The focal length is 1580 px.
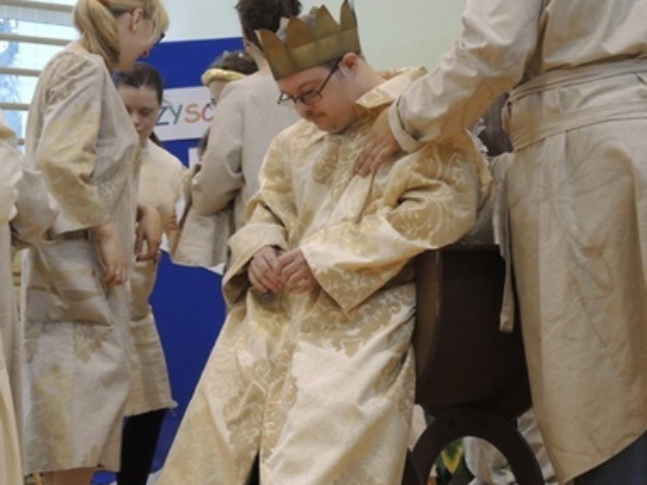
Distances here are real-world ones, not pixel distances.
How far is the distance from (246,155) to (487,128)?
70cm

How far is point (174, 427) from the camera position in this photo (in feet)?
22.4

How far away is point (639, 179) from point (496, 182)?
0.39 m

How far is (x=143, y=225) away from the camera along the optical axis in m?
4.34

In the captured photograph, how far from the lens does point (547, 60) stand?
9.79 ft

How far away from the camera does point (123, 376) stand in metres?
3.89

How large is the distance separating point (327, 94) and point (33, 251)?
1056 mm

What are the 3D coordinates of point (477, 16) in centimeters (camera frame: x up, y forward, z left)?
(42, 294, -29)

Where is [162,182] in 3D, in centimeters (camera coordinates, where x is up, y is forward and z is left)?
(19, 494, 50)

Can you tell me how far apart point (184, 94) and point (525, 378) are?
405 cm

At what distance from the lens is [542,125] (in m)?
3.01

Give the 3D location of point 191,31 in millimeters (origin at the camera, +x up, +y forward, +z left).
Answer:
(1005, 7522, 628)

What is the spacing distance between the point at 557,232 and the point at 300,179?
23.8 inches

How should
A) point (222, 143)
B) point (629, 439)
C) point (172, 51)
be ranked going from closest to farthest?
1. point (629, 439)
2. point (222, 143)
3. point (172, 51)

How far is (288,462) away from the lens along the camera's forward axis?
288 cm

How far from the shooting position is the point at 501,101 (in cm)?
413

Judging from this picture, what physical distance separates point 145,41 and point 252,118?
457 millimetres

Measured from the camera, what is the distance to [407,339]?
3.03m

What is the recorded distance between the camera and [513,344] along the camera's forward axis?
314 centimetres

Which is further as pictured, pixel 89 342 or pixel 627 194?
pixel 89 342

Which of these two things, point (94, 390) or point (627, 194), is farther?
point (94, 390)

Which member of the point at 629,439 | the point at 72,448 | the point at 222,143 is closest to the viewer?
the point at 629,439
